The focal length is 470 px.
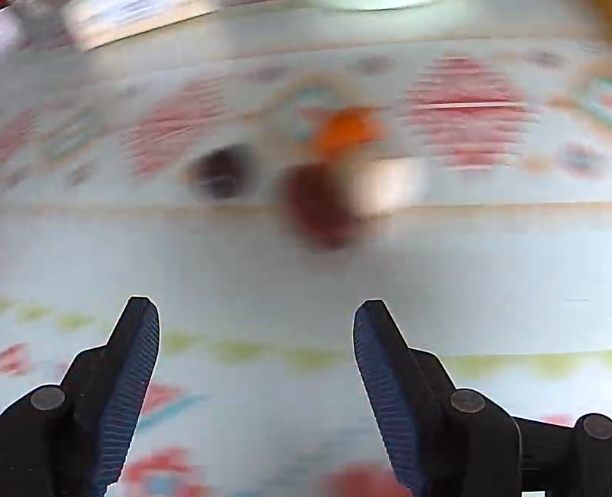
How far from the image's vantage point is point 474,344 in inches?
6.60

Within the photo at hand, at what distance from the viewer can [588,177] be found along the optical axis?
0.639 feet

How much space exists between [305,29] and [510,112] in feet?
0.572

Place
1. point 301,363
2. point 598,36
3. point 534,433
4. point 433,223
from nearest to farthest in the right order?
point 534,433 → point 301,363 → point 433,223 → point 598,36

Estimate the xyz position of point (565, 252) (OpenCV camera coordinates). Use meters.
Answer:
(0.112, 0.005, 0.178)

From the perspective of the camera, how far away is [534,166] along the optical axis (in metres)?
0.207

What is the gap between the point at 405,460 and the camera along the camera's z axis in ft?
0.264

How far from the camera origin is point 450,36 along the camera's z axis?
11.13 inches

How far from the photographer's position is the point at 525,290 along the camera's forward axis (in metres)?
0.174

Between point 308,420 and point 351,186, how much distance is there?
0.094 meters

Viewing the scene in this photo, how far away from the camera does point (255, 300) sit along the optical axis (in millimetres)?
200

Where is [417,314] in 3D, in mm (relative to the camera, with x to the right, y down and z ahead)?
(44, 27, 180)

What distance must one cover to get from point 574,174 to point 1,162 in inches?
15.87

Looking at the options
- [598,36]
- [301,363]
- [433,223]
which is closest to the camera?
[301,363]

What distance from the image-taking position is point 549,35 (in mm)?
262

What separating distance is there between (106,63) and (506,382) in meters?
0.401

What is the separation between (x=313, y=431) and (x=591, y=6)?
0.346 metres

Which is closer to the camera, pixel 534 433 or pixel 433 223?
pixel 534 433

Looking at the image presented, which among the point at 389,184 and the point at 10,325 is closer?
the point at 389,184

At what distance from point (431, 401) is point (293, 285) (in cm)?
12.1

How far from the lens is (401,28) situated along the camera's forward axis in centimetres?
30.0

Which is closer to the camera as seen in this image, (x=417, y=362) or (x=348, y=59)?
(x=417, y=362)

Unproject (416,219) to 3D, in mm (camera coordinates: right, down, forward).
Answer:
(50, -12, 206)
